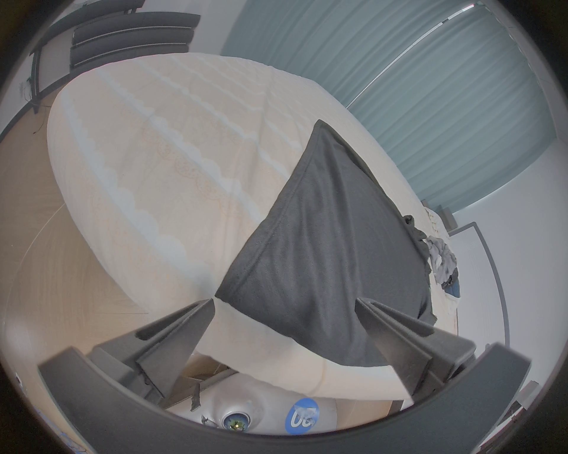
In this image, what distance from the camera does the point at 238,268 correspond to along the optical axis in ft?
0.37

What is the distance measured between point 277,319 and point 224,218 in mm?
92

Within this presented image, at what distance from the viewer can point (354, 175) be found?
307mm

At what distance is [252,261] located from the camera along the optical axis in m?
0.12

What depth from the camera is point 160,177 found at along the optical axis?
0.10 meters

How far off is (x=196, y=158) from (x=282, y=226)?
0.11m

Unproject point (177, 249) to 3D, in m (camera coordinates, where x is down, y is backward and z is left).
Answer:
(0.016, -0.096, 0.075)

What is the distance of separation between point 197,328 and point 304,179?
0.19 meters

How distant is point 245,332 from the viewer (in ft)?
0.33

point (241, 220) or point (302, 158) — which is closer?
point (241, 220)

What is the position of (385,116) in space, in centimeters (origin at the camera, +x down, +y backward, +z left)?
(-101.9, -105.7, -94.6)

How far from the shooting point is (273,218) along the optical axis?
0.490 feet

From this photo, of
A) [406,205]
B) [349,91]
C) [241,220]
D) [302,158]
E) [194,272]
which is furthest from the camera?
[349,91]

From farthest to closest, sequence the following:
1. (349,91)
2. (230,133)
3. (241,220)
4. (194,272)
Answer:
(349,91)
(230,133)
(241,220)
(194,272)

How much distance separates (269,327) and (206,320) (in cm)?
5.1

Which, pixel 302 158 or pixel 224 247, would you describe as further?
pixel 302 158

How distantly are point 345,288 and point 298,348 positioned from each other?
0.271 ft

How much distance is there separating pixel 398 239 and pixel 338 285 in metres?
0.28

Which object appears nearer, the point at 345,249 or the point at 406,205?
the point at 345,249

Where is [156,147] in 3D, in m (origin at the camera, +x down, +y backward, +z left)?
(-0.075, -0.109, 0.120)

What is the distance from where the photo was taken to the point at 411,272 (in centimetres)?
30.6

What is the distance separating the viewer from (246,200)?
0.14 metres

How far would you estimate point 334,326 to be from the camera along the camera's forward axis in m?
0.13
